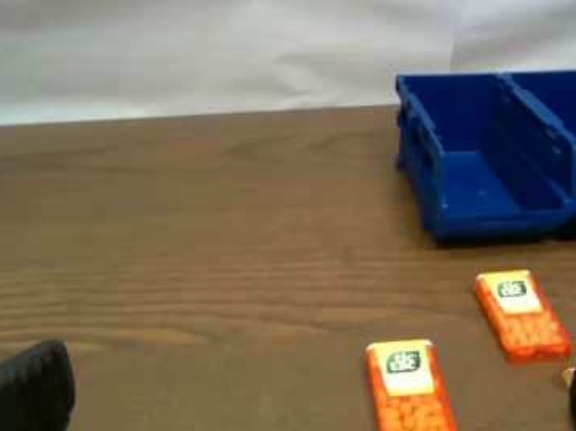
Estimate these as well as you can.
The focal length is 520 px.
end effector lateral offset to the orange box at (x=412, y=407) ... 4.4 cm to the right.
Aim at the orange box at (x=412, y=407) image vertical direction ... Down.
